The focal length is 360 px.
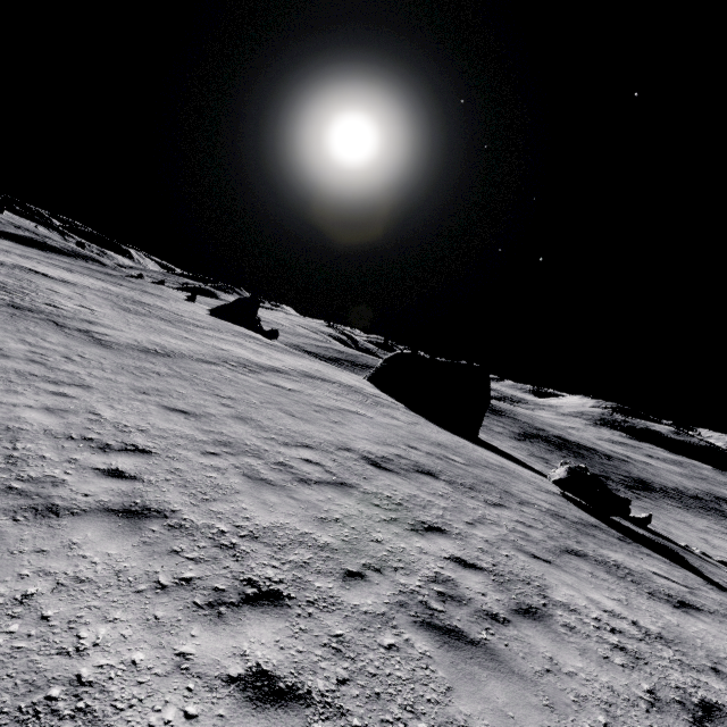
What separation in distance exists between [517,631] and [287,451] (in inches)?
233

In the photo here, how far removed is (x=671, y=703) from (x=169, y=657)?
19.2ft

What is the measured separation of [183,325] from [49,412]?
24.7 metres

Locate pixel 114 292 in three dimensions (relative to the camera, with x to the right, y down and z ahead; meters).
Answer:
(-26.75, -7.62, 39.00)

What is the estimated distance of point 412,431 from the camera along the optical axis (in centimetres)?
1706

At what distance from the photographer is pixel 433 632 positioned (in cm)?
435

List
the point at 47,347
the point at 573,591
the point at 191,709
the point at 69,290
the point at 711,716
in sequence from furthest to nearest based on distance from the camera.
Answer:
1. the point at 69,290
2. the point at 47,347
3. the point at 573,591
4. the point at 711,716
5. the point at 191,709

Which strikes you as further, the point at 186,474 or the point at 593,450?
the point at 593,450

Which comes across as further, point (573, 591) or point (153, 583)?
point (573, 591)

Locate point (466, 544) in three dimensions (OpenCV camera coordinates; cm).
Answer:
(198, 349, 700)

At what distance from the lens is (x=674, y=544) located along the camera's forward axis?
15.1 meters

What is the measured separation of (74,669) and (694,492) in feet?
335

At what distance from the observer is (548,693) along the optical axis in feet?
13.1

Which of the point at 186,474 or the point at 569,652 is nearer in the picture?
the point at 569,652

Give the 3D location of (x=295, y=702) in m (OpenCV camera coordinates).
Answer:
(-0.56, 2.81, 3.02)

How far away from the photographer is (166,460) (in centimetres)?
662

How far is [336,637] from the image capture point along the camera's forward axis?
3.80m

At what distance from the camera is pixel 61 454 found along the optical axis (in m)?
5.74

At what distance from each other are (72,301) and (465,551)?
28.2 m

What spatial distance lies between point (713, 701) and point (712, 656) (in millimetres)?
1688

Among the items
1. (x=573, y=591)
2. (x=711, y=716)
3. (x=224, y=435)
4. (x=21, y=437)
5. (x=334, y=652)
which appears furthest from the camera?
(x=224, y=435)

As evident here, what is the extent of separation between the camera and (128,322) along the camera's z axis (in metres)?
22.9

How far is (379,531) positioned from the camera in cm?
646
